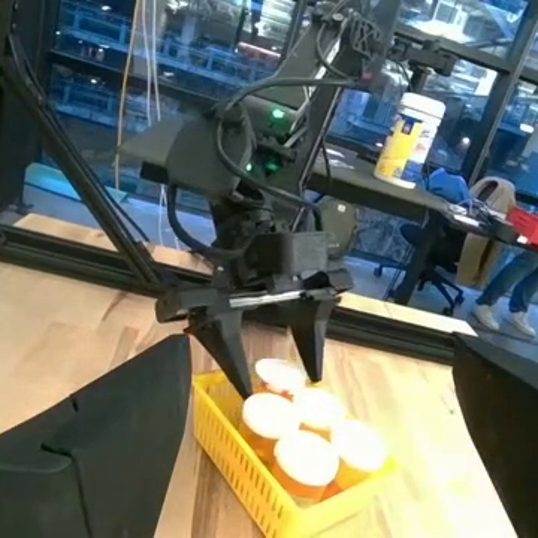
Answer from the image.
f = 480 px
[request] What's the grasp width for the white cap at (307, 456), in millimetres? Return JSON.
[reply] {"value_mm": 42}
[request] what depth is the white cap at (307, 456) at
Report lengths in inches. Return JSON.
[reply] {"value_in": 13.1}
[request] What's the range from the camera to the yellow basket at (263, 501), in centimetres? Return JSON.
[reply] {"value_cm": 33.0}
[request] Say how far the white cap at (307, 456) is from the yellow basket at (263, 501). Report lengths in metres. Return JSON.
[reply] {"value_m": 0.042}
